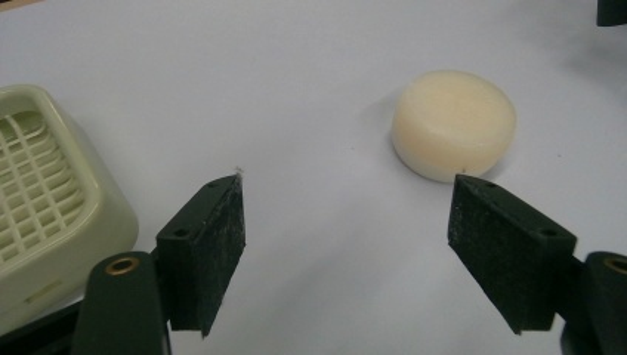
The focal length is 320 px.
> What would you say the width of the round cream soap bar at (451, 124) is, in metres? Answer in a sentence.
The round cream soap bar at (451, 124) measures 0.064 m across.
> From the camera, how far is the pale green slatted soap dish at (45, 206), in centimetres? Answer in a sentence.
The pale green slatted soap dish at (45, 206) appears at a camera distance of 16.1 cm.
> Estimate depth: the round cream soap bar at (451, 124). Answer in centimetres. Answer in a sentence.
Looking through the camera, the round cream soap bar at (451, 124) is about 16.9 cm away.
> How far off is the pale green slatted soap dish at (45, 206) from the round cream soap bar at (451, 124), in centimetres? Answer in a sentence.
A string stretched from the round cream soap bar at (451, 124) to the pale green slatted soap dish at (45, 206) would measure 21.3 cm.
